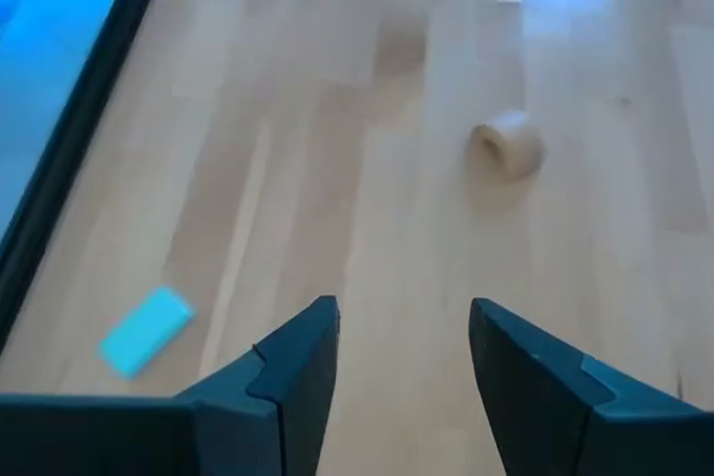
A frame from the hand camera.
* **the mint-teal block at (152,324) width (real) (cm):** 3.3
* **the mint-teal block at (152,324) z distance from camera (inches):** 11.9
